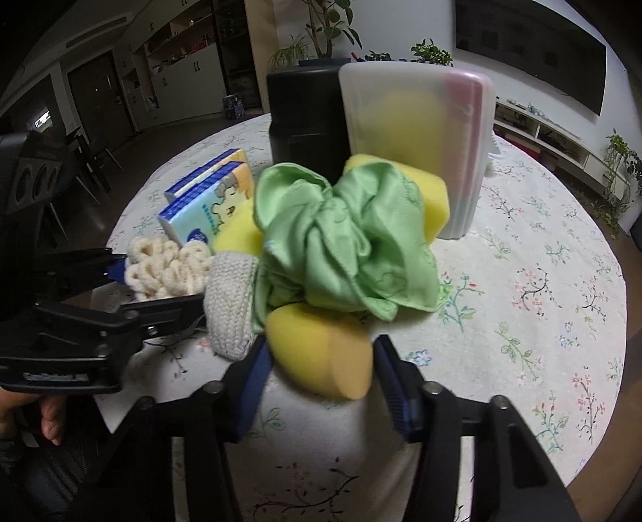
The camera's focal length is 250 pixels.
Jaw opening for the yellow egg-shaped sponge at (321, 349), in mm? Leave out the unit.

48

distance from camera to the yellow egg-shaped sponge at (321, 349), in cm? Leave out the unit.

9.1

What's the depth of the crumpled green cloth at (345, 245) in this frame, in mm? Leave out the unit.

85

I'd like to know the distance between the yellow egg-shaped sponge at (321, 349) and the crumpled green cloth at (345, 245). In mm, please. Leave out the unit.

40

